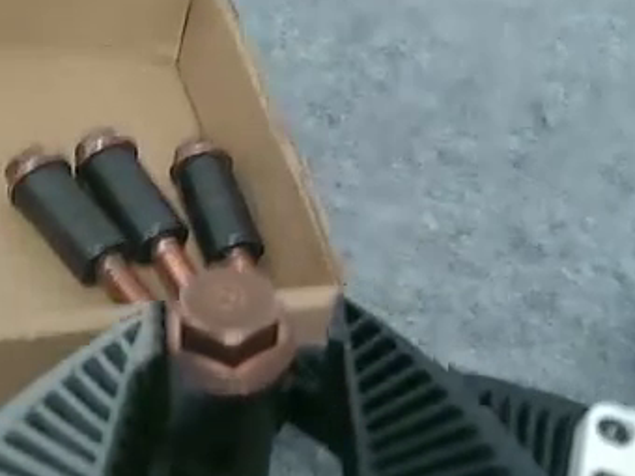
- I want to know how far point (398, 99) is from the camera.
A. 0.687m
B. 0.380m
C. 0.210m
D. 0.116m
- B
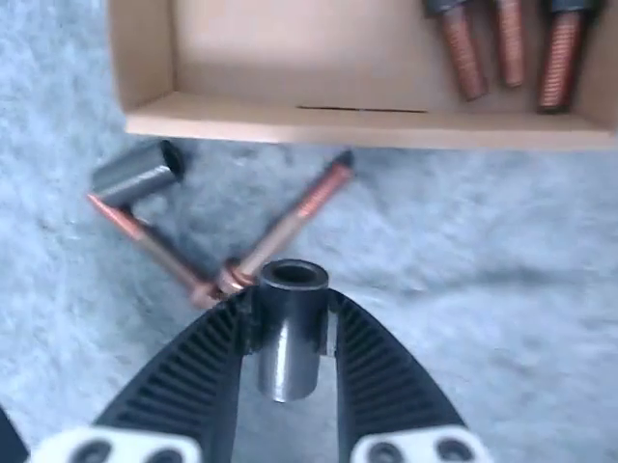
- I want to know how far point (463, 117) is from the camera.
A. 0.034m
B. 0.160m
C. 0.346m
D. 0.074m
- B
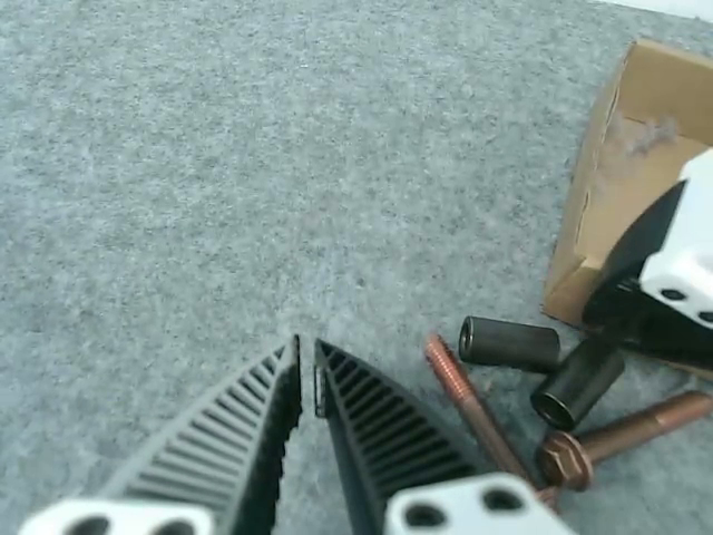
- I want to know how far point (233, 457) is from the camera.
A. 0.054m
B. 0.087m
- B
